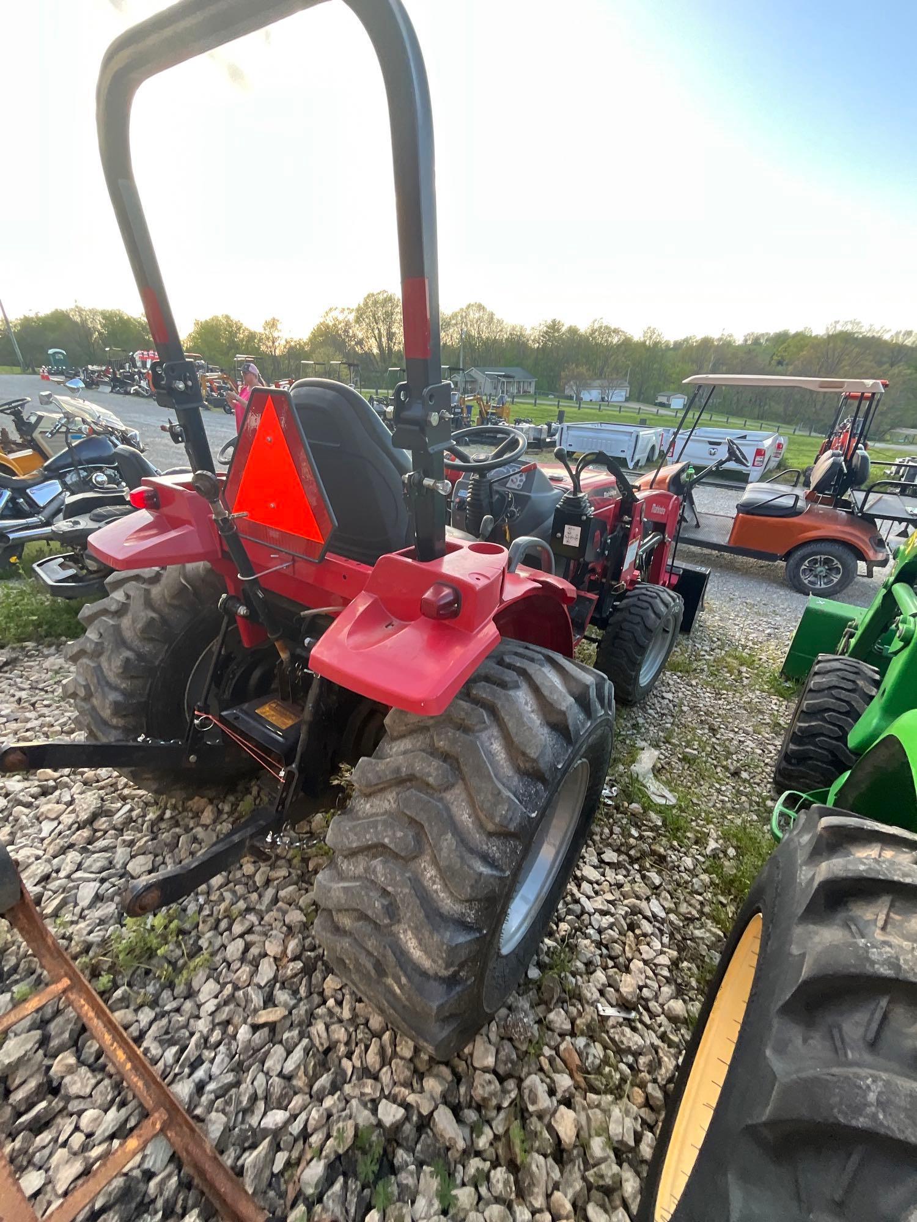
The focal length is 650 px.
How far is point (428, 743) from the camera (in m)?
1.602
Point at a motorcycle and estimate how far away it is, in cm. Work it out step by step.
Position in the image: (78, 531)
Edge pixels: (39, 583), (164, 426)
Size in the image = sqrt((164 - 39)**2 + (583 - 426)**2) = 201 px
Physical size ~ 108.4 cm
Distance from the camera = focal length * physical size / size in the image = 650 * 108.4 / 201 = 350.5 cm
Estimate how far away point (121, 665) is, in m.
2.153
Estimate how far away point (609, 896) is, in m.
2.328
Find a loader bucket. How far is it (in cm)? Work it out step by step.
Position in the image: (818, 634)
Edge pixels: (785, 674), (843, 602)
Size in the image = sqrt((843 - 785)**2 + (674 - 602)**2) = 92 px
Physical size ~ 51.5 cm
Distance from the camera = focal length * physical size / size in the image = 650 * 51.5 / 92 = 363.9 cm
